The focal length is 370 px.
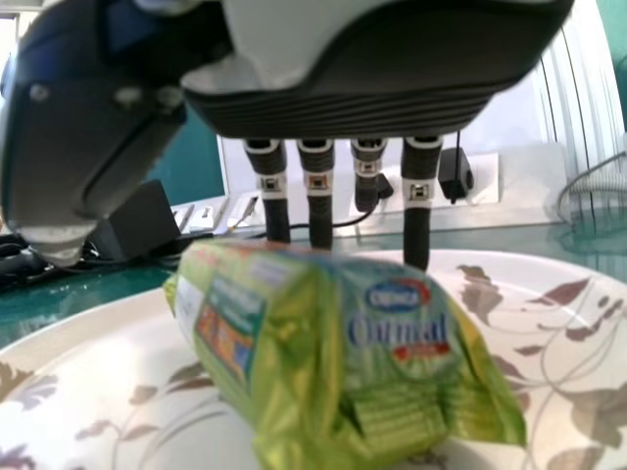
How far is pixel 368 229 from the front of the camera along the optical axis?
558mm

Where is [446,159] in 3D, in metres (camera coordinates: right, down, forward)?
(0.144, -0.099, 0.457)

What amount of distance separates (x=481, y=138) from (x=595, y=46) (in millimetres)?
234

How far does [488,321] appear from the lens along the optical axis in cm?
15.0

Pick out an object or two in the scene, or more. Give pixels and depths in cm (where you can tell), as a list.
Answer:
- flower-patterned plate [529,284]: 17.2 cm
- packet [382,343]

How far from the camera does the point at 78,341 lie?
0.590 ft

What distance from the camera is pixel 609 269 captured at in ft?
0.694

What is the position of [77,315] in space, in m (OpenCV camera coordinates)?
(-0.164, 0.051, 0.200)

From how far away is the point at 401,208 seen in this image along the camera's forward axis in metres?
0.529

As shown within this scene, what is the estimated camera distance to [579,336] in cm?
11.3

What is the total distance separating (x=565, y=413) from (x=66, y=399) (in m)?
0.177

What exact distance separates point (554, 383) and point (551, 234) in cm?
32.4

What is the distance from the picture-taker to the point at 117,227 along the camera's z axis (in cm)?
54.3

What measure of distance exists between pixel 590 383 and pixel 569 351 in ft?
0.075

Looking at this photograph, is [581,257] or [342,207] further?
[342,207]

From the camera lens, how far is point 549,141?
487 millimetres

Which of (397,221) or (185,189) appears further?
(185,189)

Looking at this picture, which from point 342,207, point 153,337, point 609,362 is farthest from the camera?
point 342,207
